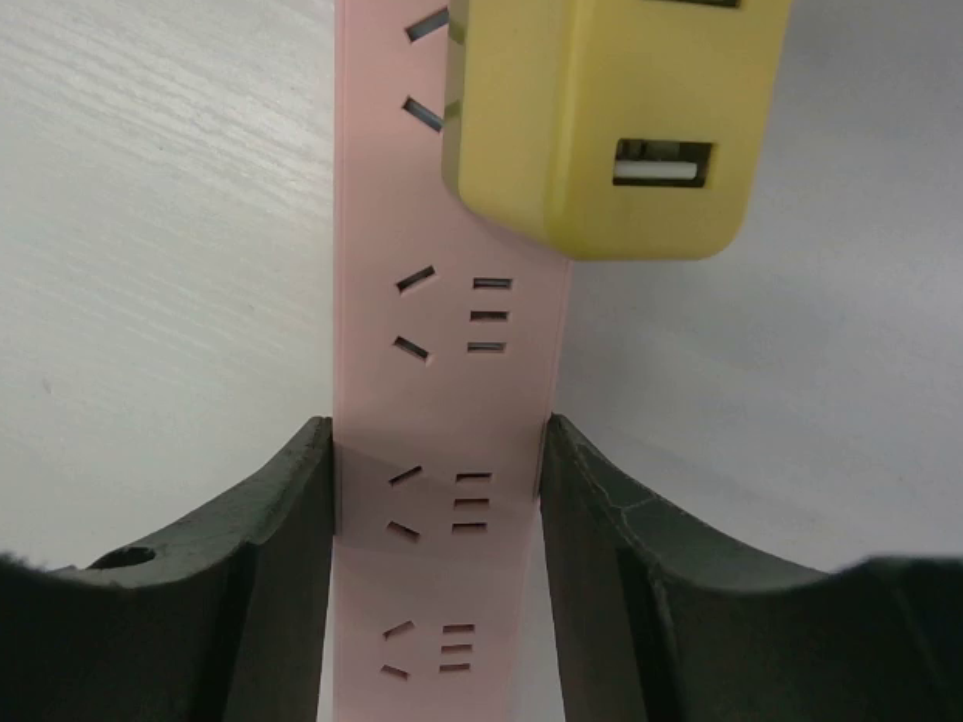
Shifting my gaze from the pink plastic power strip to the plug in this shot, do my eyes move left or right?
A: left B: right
B
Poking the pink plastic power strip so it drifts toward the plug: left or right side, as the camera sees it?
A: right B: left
B
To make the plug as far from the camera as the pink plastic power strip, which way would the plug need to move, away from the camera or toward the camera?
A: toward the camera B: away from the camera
B
